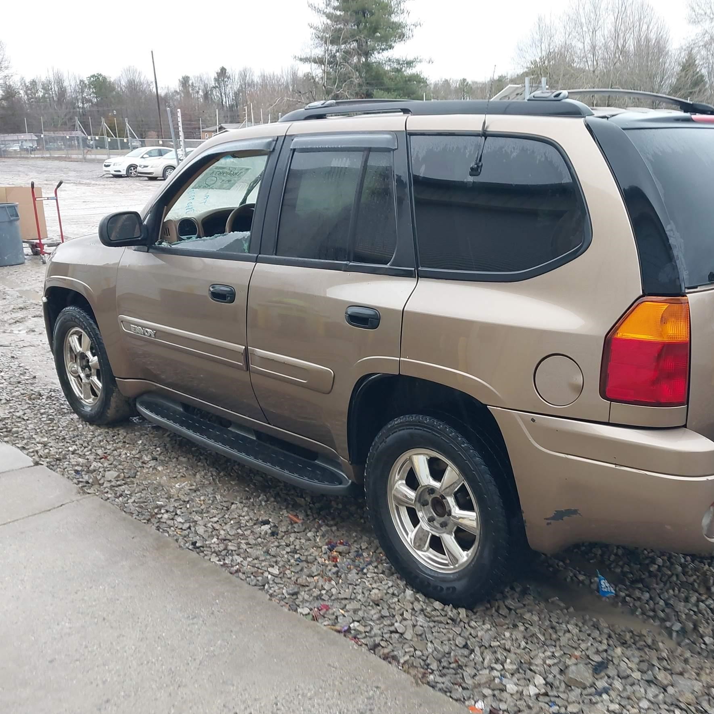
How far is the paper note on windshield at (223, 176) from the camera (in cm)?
447.3
